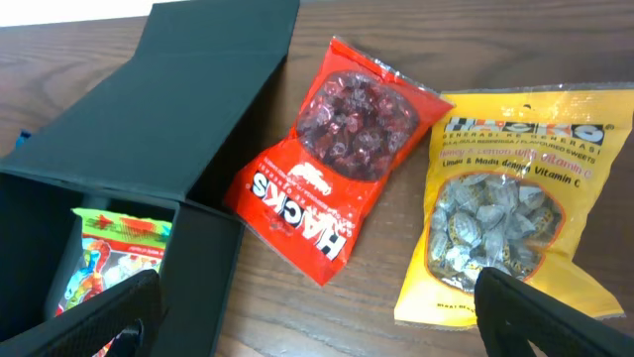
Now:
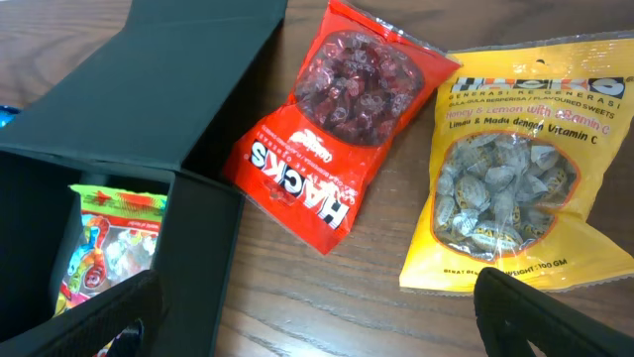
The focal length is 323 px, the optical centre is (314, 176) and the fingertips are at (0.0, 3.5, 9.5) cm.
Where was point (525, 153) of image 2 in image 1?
[514, 193]
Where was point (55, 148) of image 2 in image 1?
[63, 173]
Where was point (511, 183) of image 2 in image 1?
[501, 222]
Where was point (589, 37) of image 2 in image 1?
[571, 87]
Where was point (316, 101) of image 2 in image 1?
[317, 136]
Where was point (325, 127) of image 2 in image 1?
[324, 161]
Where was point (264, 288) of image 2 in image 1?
[261, 316]
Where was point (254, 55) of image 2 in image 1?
[258, 88]
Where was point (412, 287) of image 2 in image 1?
[407, 320]
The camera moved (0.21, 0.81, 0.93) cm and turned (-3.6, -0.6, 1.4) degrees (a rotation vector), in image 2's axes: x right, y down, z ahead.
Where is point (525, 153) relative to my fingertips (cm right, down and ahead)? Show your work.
Same point in image 1: (514, 193)
Lens distortion: small
Without the rotation = (514, 193) rotated by (3.6, 0.6, -1.4) degrees = (519, 168)
Parallax in y = 168 − 153 = 15 px
Pixels from centre = 168 − 176 = -8 px
Depth = (focal length × move down − pixels from centre × move ahead) ÷ parallax = (323 × 0.81 − (-8) × 0.93) ÷ 15 = (261.63 − (-7.44)) ÷ 15 = 269.07 ÷ 15 = 17.9 cm
Right of the camera ≈ 11.9 cm
Down from the camera ≈ -1.3 cm
From the fingertips = (right, down, depth) − fingertips = (11.9, -1.3, 17.9) − (0.0, 3.5, 9.5) = (11.9, -4.8, 8.4) cm
Between the fingers? no
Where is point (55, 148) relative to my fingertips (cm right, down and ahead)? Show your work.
Same point in image 1: (63, 173)
Lens distortion: small
Without the rotation = (63, 173) rotated by (3.6, 0.6, -1.4) degrees = (68, 159)
Parallax in x = 68 − 55 = 13 px
Pixels from centre = 68 − 314 = -246 px
Depth = (focal length × move right − pixels from centre × move ahead) ÷ parallax = (323 × 0.21 − (-246) × 0.93) ÷ 13 = (67.83 − (-228.78)) ÷ 13 = 296.61 ÷ 13 = 22.8 cm
Right of the camera ≈ -18.5 cm
Down from the camera ≈ -2.0 cm
From the fingertips = (right, down, depth) − fingertips = (-18.5, -2.0, 22.8) − (0.0, 3.5, 9.5) = (-18.5, -5.5, 13.3) cm
Between the fingers? no
